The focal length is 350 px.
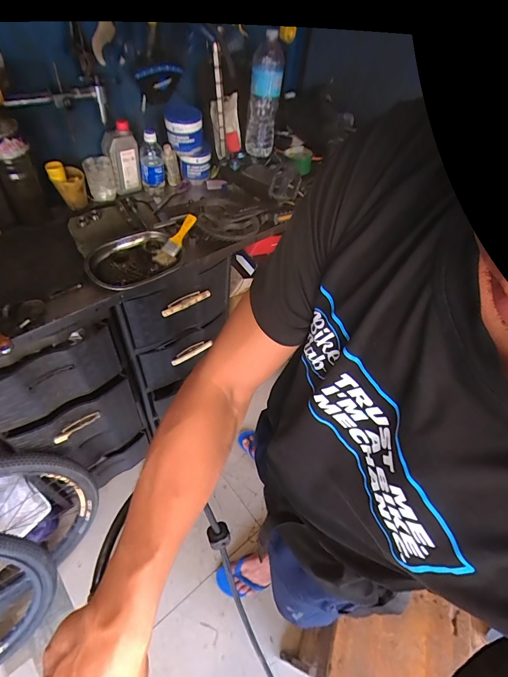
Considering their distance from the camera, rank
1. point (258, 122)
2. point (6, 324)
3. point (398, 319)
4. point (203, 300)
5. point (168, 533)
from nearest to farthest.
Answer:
point (398, 319) < point (168, 533) < point (6, 324) < point (203, 300) < point (258, 122)

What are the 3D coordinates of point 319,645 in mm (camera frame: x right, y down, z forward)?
(166, 774, 890)

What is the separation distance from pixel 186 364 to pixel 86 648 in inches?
34.36

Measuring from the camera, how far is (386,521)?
269 millimetres

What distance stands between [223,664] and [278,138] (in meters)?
1.661

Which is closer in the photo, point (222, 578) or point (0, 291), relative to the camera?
point (0, 291)

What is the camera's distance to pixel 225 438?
14.40 inches

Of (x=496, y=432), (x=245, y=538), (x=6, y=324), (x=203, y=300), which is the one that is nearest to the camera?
(x=496, y=432)

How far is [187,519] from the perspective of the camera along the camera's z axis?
0.335 m

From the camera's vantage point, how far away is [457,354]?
0.643ft

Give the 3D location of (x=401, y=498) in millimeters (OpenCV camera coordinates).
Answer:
(100, 109, 240)

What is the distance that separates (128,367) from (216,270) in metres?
0.368

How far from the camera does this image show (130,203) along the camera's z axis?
0.983 m

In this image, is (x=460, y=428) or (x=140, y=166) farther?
(x=140, y=166)

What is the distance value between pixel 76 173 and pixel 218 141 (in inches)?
16.73

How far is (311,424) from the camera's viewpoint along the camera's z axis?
13.44 inches

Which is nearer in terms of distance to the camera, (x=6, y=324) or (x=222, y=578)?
(x=6, y=324)

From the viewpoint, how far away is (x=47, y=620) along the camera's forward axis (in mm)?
1052

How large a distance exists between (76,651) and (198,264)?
0.724m

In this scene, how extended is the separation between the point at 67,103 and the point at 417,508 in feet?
3.585

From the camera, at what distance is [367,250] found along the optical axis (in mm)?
247

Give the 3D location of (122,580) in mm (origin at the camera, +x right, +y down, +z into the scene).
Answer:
(-112, 206, 301)

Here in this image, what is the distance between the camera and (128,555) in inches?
12.29
